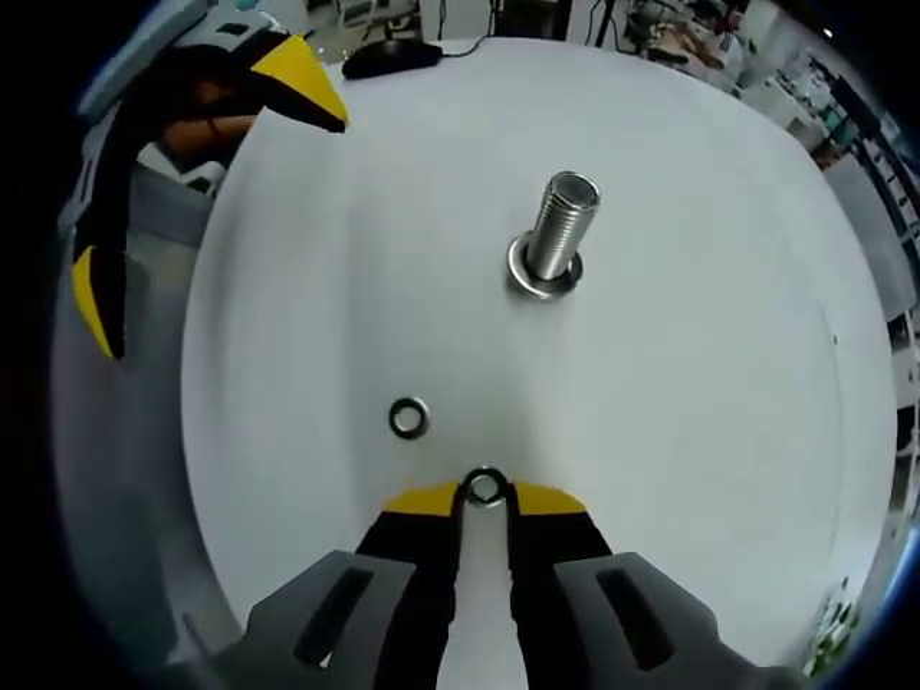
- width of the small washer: 1.9 centimetres
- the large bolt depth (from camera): 9.9 centimetres
